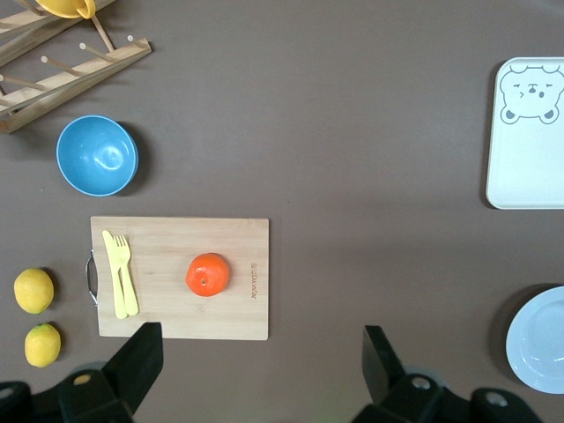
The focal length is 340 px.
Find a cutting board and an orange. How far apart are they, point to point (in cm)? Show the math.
Cutting board: pixel (165, 244), depth: about 63.3 cm
Orange: pixel (208, 275), depth: about 58.4 cm
Gap across the image: about 10.3 cm
Depth gap = 63.3 - 58.4 = 4.9 cm
Distance = sqrt(gap across the image^2 + depth gap^2) = sqrt(10.3^2 + 4.9^2) = 11.4 cm
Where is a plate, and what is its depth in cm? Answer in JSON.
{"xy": [535, 335], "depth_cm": 65.7}
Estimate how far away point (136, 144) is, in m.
0.62
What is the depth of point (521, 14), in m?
0.59
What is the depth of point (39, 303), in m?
0.62
